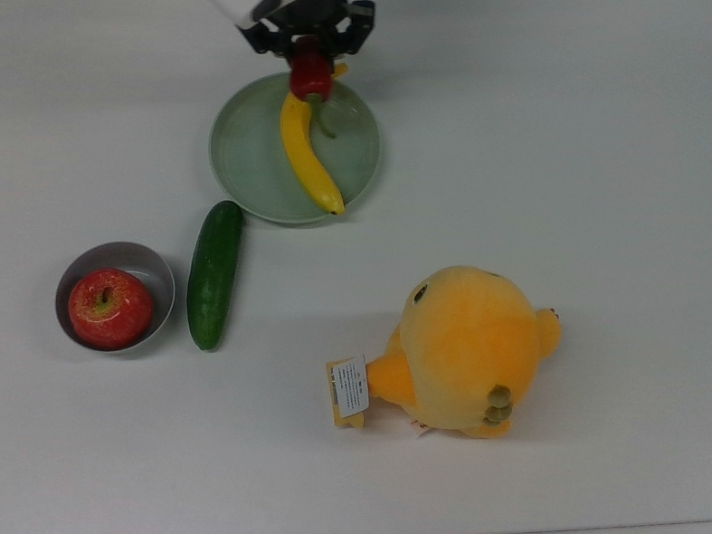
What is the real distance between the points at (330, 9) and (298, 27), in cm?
6.3
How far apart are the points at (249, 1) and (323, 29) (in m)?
0.132
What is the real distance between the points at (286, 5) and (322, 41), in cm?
9.0
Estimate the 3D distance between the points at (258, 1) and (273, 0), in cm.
1.9
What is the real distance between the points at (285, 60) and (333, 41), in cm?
7.4
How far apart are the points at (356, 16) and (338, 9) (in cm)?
2.7
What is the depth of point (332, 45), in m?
0.806
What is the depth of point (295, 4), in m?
0.709
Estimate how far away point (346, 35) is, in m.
0.822
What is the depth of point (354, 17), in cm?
78.0
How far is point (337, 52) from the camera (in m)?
0.825
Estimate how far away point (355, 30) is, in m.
0.796
